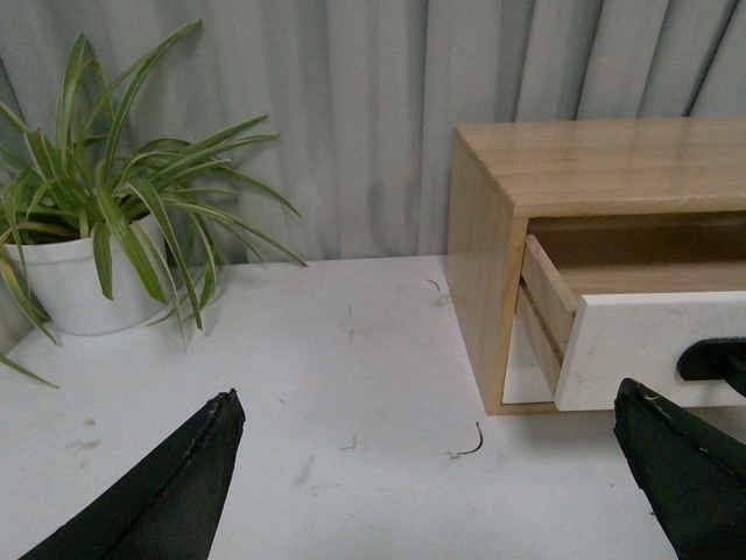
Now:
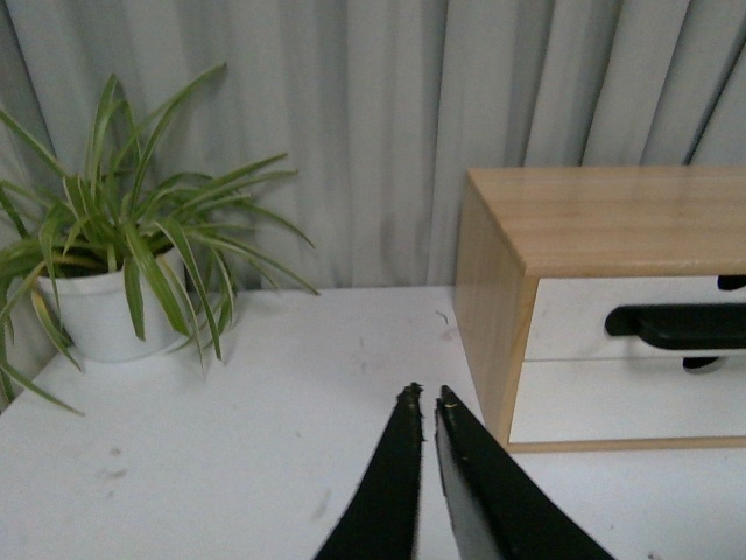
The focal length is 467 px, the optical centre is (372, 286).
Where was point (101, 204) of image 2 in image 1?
[73, 171]
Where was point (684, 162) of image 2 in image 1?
[683, 114]
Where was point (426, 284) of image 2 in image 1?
[417, 253]
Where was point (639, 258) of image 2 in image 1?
[636, 194]
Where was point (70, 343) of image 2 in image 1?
[46, 318]
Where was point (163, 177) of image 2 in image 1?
[140, 145]
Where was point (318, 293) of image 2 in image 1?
[306, 264]
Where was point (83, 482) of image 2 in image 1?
[54, 453]
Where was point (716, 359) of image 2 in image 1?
hidden
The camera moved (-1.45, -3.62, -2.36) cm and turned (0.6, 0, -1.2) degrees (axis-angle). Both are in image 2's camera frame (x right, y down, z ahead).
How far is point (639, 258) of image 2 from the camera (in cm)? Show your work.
In image 1: (636, 194)
Lens distortion: small
With the camera's turn undone = (636, 194) rotated by (-0.6, 0, 1.2) degrees = (637, 205)
Shift in y = 205 - 258 = -53 px
Pixels from centre = 205 - 286 = -81 px
Depth = (focal length × move down - pixels from centre × move ahead) / shift = (467 × (-3.62) - (-81) × (-2.36)) / (-53) = (-1690.54 - 191.16) / (-53) = -1881.7 / (-53) = 35.5 cm
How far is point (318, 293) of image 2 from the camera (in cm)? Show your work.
In image 1: (306, 264)
Lens distortion: small
With the camera's turn undone = (306, 264) rotated by (-0.6, 0, 1.2) degrees = (306, 268)
Shift in y = 268 - 293 = -25 px
Pixels from centre = 268 - 286 = -18 px
Depth = (focal length × move down - pixels from centre × move ahead) / shift = (467 × (-3.62) - (-18) × (-2.36)) / (-25) = (-1690.54 - 42.48) / (-25) = -1733.02 / (-25) = 69.3 cm
